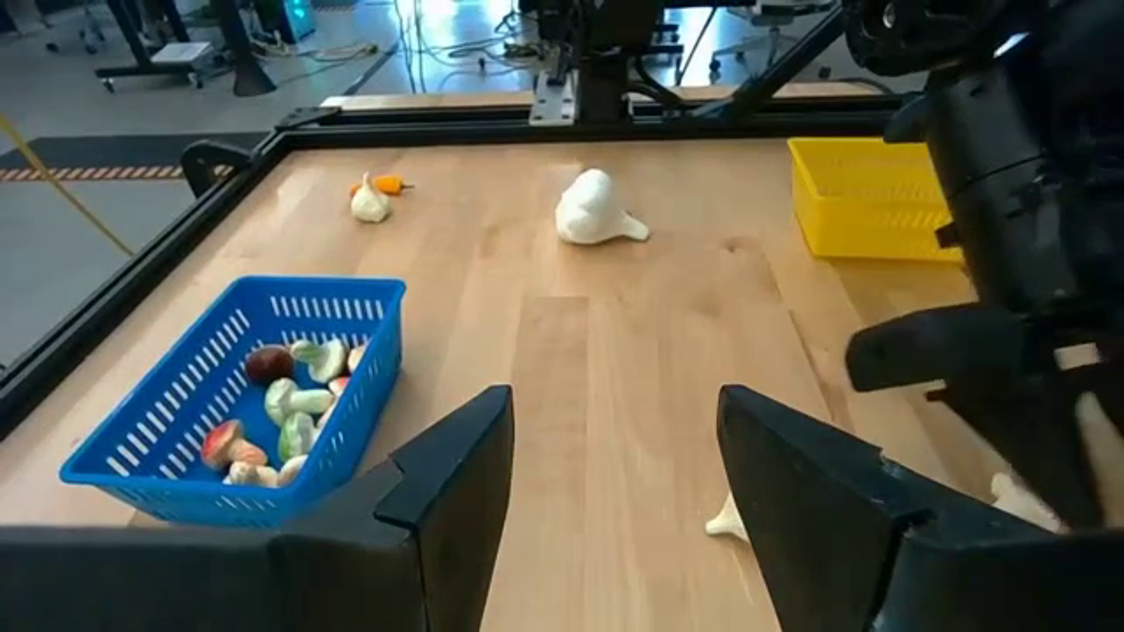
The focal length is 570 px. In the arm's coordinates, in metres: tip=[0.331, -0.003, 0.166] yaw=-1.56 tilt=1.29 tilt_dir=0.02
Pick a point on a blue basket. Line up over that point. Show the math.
Blue basket: pixel (137, 459)
Going straight down, the gripper lands: below the image
Offset right in the image: about -0.228 m
Offset up in the image: about 0.105 m
Image right, in the arm's axes = (cos(yaw), sin(yaw)) = (cos(-1.56), sin(-1.56)) = (0.011, -1.000)
Image up, in the arm's axes = (-sin(yaw), cos(yaw)) = (1.000, 0.011)
Move = offset right * image right + offset up * image up = -0.228 * (0.011, -1.000) + 0.105 * (1.000, 0.011) = (0.102, 0.229) m
New position = tip + move = (0.331, -0.003) + (0.102, 0.229) = (0.433, 0.226) m
Length of the move = sqrt(0.102^2 + 0.229^2) = 0.251 m
Lined up already (within 0.02 m)? 0.251 >= 0.02, so no
